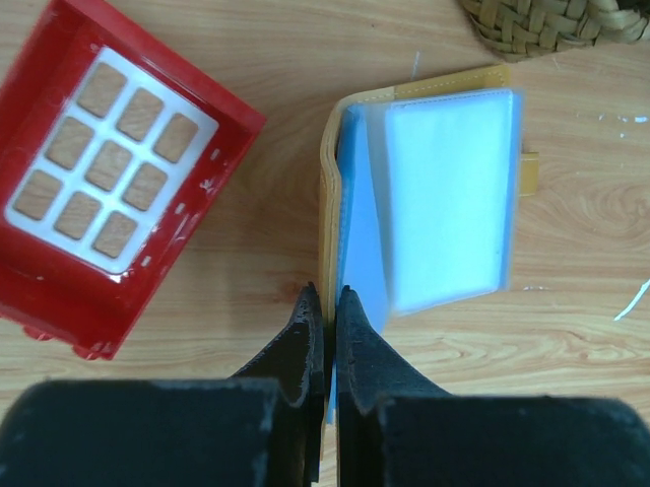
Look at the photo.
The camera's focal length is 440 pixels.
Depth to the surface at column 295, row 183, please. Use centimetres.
around 18.1 cm
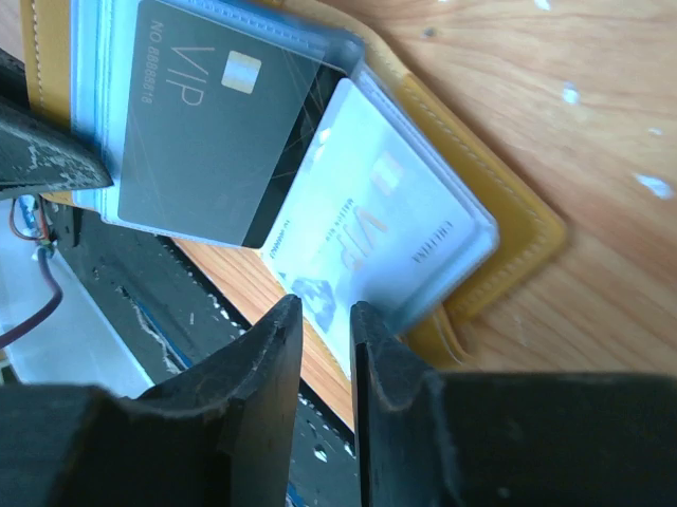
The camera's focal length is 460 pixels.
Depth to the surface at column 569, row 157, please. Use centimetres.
around 10.3 cm
